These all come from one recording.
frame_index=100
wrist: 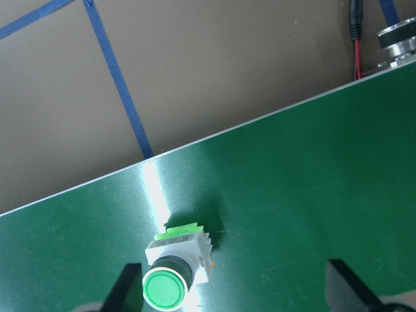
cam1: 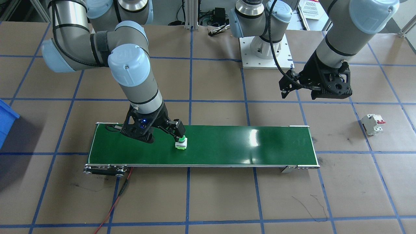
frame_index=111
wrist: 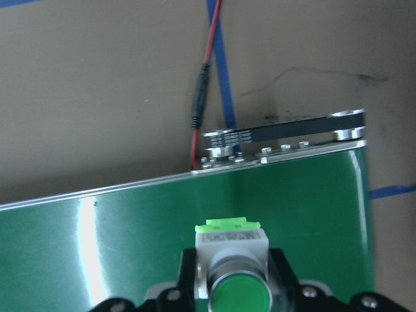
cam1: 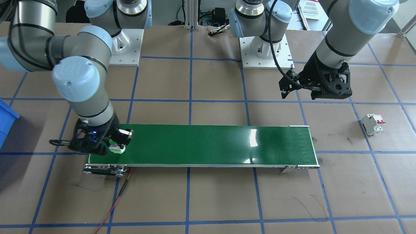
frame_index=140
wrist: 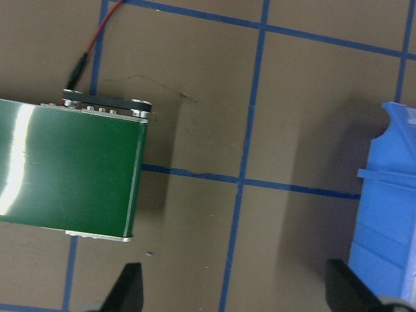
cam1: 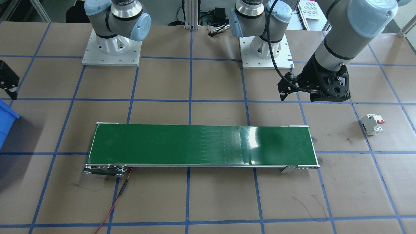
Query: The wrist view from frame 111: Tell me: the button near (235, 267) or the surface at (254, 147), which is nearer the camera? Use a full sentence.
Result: The button near (235, 267) and the surface at (254, 147) differ in depth, and the closer of them is the button near (235, 267).
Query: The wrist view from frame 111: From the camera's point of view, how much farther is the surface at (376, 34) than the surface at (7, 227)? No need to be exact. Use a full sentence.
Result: Along the optical axis, the surface at (376, 34) is offset behind the surface at (7, 227) by 6 centimetres.
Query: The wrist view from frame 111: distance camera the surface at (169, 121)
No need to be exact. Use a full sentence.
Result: The camera sees the surface at (169, 121) at a depth of 28 centimetres.
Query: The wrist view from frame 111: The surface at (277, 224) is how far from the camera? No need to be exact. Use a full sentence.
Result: The estimated depth of the surface at (277, 224) from the camera is 23 centimetres.
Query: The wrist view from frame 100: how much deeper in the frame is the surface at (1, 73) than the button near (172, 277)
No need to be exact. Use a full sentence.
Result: Depth-wise, the surface at (1, 73) exceeds the button near (172, 277) by 12 centimetres.
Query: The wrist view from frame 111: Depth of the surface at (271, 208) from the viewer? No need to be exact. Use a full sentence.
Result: The estimated depth of the surface at (271, 208) from the camera is 23 centimetres.
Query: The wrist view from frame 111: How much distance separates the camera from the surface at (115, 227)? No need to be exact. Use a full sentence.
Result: Along the camera's viewing axis, the surface at (115, 227) is 22 centimetres out.
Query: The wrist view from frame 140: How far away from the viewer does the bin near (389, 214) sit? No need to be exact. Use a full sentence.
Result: Along the camera's viewing axis, the bin near (389, 214) is 41 centimetres out.
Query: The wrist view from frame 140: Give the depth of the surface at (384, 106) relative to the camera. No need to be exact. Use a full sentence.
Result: The distance from the camera to the surface at (384, 106) is 43 centimetres.
